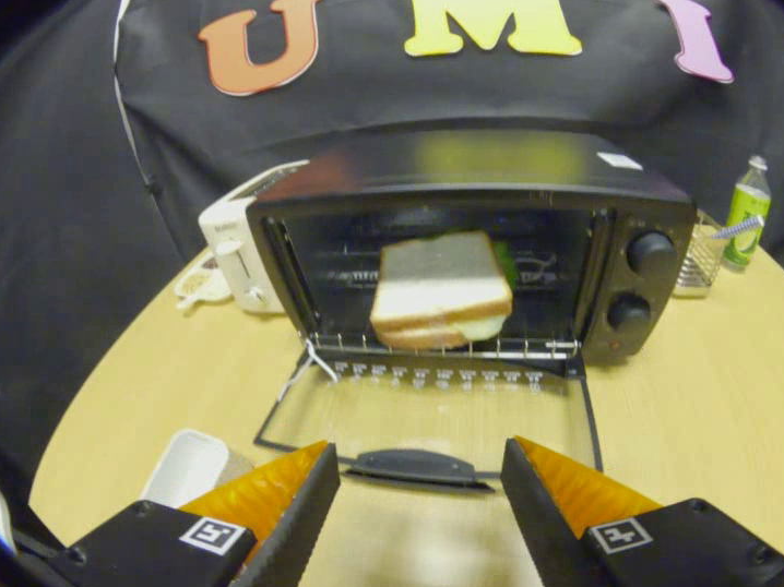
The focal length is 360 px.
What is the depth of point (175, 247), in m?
0.784
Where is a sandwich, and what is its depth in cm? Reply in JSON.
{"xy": [441, 308], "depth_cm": 23.4}
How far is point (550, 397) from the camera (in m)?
0.295
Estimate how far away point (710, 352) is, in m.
0.307
